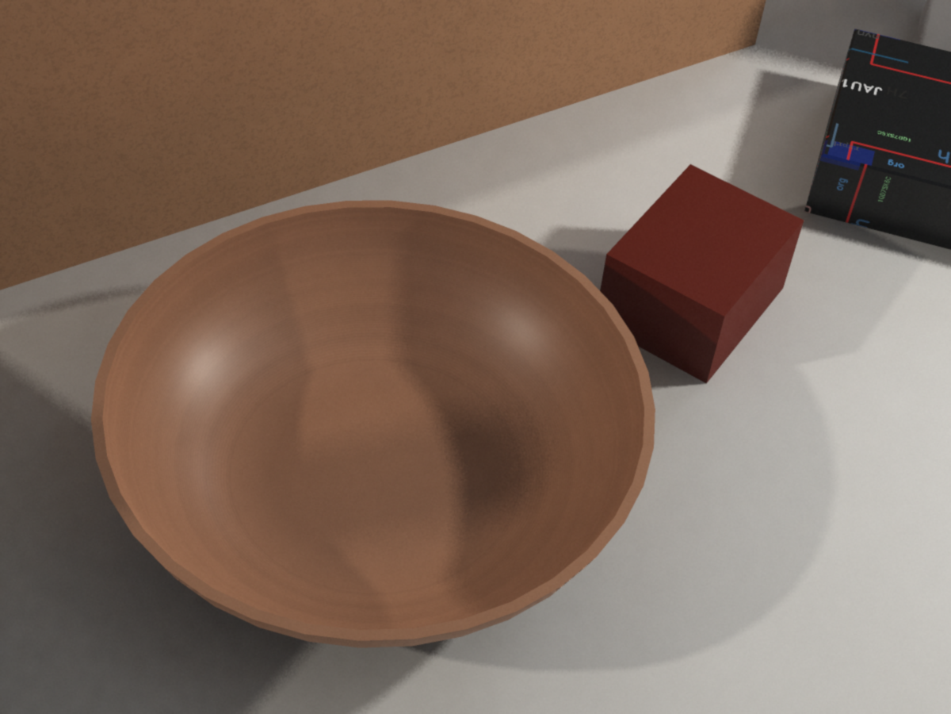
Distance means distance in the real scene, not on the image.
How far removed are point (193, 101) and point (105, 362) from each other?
0.096 m

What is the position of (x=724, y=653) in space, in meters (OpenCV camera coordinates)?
(0.068, 0.081, 0.430)

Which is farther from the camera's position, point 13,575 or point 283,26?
point 283,26

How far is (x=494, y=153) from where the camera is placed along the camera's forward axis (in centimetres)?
55.5

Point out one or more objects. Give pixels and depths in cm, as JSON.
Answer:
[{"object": "bowl", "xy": [373, 422], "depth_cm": 46.9}]

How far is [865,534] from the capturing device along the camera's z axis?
45.8 centimetres

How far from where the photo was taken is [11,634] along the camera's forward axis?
420 mm

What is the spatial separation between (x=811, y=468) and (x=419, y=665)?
5.34 inches

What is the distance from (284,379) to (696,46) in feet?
0.709

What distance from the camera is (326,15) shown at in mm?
486

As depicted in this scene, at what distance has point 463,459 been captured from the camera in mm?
462

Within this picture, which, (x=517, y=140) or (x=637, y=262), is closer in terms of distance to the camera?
(x=637, y=262)

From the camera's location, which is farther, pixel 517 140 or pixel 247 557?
pixel 517 140

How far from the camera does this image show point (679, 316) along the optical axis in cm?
48.0

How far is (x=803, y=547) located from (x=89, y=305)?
0.232 meters

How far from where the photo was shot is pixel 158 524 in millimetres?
418

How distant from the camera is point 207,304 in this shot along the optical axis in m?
0.467

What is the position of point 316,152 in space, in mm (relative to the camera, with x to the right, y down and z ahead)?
(-53, -68, 526)
